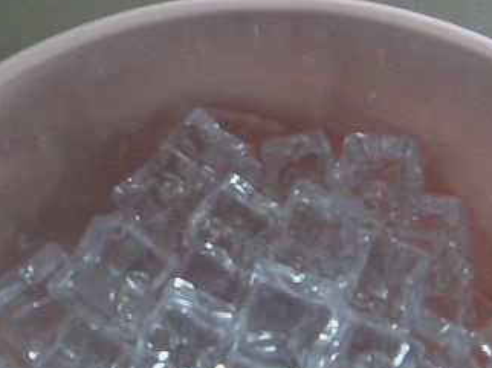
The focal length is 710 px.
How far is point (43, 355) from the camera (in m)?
0.183
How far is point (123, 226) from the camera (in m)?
0.187
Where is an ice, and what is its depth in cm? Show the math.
Position in the image: (292, 158)
Edge pixels: (264, 171), (333, 159)
Size in pixels = sqrt((333 - 264)^2 + (171 - 159)^2) = 70 px
Physical size: about 1.9 cm
Distance = focal length * physical size / size in pixels = 710 * 1.9 / 70 = 19.3 cm
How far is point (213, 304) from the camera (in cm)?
17.8
